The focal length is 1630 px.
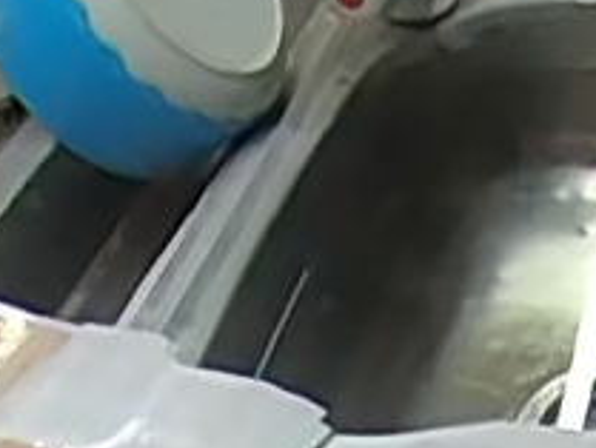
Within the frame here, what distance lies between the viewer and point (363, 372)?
2.973ft

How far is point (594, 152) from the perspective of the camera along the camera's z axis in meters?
0.946

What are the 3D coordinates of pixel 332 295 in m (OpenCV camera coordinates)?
(0.019, 0.038, 0.875)

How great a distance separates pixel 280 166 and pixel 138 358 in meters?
0.160

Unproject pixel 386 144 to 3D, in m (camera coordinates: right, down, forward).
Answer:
(0.044, -0.039, 0.801)

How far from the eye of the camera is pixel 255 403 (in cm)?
58.7

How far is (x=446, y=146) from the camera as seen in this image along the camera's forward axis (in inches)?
32.75

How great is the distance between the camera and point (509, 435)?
53.9cm

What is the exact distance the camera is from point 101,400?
604mm

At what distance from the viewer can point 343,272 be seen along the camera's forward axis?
86.4 centimetres

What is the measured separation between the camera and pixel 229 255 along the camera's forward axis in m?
0.679

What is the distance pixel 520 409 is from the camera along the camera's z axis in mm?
720

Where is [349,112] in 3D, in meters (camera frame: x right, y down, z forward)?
(0.025, -0.054, 0.786)
